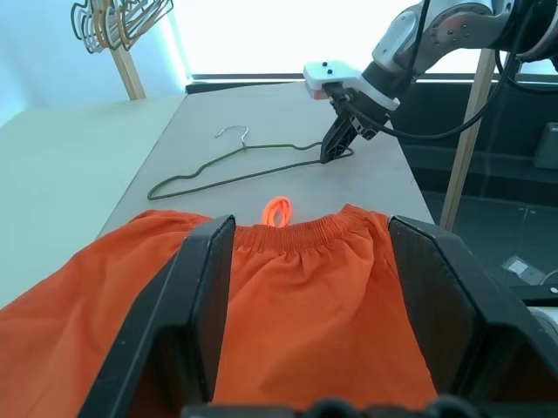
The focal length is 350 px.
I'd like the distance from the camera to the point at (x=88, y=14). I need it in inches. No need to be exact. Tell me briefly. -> Looks like 25 inches.
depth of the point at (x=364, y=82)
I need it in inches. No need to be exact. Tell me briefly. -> 16 inches, roughly.
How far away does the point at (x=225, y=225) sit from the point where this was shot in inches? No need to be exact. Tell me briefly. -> It's about 4 inches away.
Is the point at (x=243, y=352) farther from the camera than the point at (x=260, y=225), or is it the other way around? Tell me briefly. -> I'd go with the point at (x=260, y=225).
